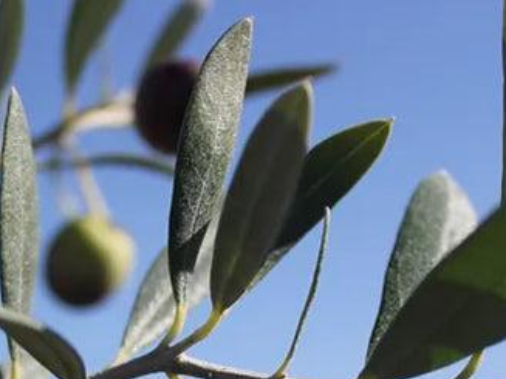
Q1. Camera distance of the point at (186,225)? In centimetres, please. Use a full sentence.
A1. The point at (186,225) lies at roughly 25.2 centimeters from the camera.

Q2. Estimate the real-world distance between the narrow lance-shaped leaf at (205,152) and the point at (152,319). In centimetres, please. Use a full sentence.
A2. Going straight from the narrow lance-shaped leaf at (205,152) to the point at (152,319) covers 5.1 centimeters.

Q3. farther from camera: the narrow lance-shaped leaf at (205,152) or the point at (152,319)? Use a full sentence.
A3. Of the pair the narrow lance-shaped leaf at (205,152) and the point at (152,319), the one farther out is the point at (152,319).

